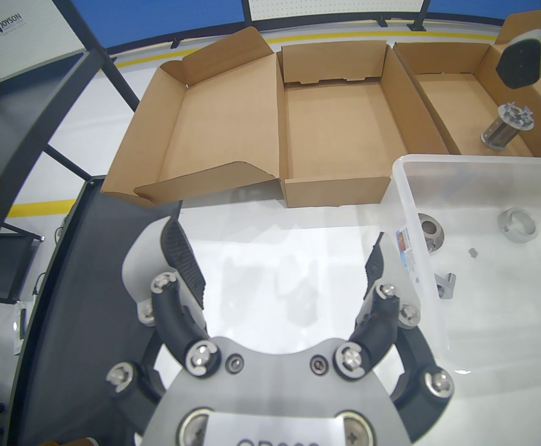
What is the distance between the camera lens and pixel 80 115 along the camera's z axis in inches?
49.62

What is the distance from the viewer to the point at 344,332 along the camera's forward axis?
0.755ft

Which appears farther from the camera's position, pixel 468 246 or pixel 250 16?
pixel 250 16

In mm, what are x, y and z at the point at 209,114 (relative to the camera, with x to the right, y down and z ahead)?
(-99, -195, 351)

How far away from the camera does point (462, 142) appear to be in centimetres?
31.9

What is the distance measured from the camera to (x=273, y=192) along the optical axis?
0.32 m

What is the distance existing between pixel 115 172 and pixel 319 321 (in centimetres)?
33.9

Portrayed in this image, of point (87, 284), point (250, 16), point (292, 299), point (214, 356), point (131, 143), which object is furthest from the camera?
point (250, 16)

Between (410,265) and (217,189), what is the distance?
22.8 centimetres

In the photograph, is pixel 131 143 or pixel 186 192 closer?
pixel 186 192

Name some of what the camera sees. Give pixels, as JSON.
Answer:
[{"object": "toothed cylinder", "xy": [504, 126]}]

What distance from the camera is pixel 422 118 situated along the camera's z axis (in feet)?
0.92

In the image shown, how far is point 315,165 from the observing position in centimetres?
32.5

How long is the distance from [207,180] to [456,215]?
0.34 m

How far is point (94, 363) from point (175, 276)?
0.47 meters

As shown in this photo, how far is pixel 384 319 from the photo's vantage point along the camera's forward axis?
0.235ft

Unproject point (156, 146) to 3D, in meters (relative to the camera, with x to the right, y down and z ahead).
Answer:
(-0.187, -0.132, 0.337)

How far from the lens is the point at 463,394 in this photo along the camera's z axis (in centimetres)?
19.0
